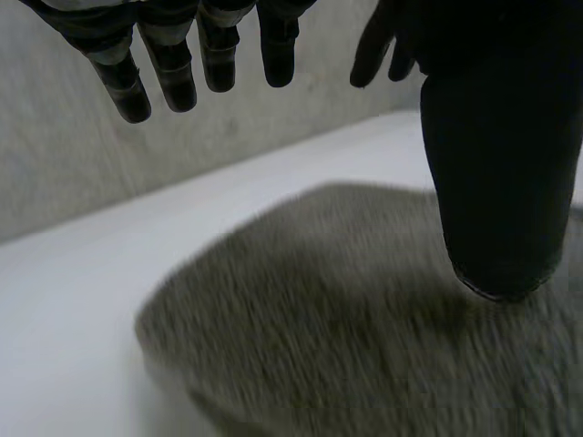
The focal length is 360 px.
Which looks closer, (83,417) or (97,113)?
(83,417)

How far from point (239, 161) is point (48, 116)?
1.054 ft

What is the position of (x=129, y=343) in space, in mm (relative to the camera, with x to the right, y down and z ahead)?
(-135, 102, 295)

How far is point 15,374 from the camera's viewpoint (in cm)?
28.6

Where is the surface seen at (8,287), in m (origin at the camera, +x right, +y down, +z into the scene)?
(-0.334, 0.078, 0.418)

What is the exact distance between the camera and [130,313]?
0.332 metres

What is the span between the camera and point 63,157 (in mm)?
553

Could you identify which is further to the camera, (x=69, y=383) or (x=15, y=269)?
(x=15, y=269)

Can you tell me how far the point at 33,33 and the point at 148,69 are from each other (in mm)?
155

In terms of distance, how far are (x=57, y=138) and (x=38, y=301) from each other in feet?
0.934

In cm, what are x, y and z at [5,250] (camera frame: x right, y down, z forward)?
(-41.7, 4.3, 51.4)

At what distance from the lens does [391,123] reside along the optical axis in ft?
2.632

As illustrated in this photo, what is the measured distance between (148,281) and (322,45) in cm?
62.4

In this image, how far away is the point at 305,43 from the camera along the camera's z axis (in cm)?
73.7

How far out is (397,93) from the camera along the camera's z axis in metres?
0.915

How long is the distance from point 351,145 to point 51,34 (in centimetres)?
51.5

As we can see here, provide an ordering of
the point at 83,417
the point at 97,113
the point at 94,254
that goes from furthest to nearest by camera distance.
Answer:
the point at 97,113, the point at 94,254, the point at 83,417

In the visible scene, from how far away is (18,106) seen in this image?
20.06 inches

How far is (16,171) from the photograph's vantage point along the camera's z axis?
1.724 ft

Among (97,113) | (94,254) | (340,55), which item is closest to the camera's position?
(94,254)

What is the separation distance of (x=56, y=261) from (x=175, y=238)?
15.7cm

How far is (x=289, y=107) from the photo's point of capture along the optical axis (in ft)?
2.469

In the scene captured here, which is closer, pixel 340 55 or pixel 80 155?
pixel 80 155
